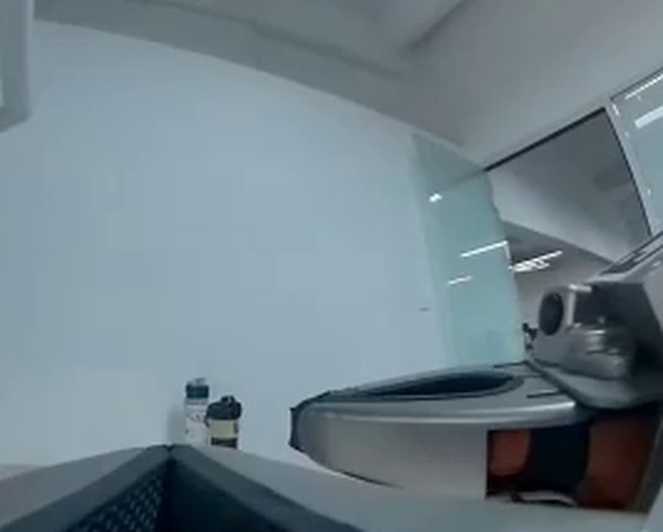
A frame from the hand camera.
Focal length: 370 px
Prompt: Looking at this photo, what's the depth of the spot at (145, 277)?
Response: 108.2 centimeters

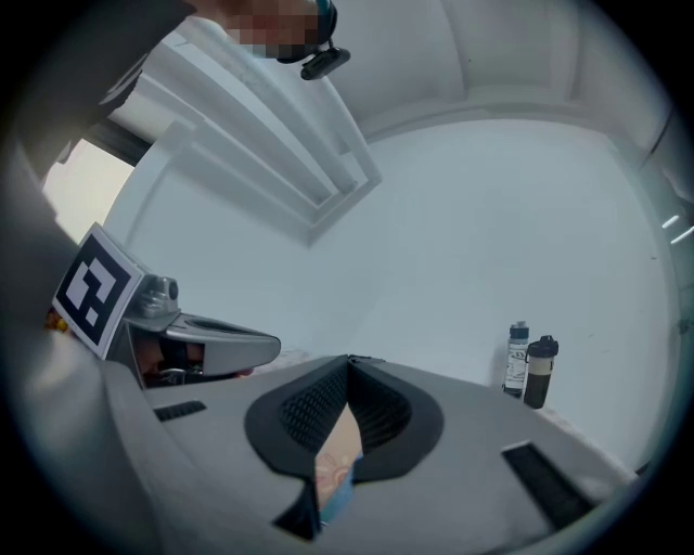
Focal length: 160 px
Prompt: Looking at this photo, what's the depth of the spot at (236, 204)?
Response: 70.8 centimeters

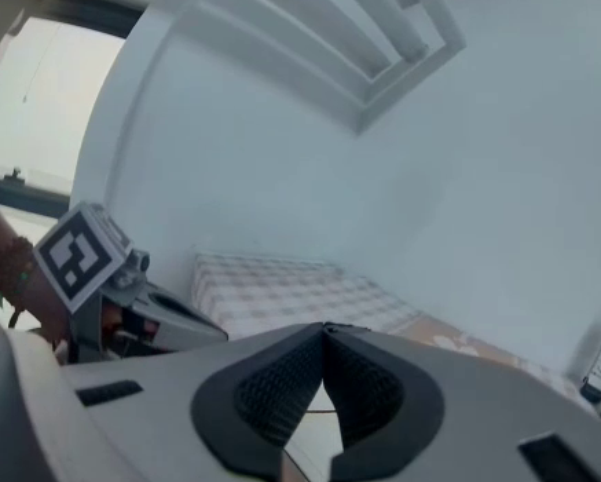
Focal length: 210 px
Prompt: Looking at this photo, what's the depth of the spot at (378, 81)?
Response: 89.1 centimeters

